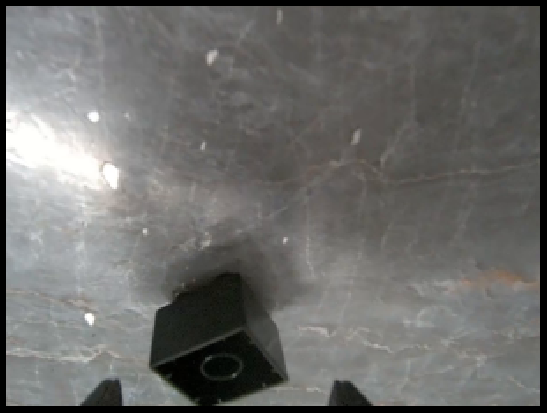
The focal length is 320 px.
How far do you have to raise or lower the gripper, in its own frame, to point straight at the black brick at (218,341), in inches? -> up by 0.5 in
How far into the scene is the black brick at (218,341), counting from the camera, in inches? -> 3.8 in
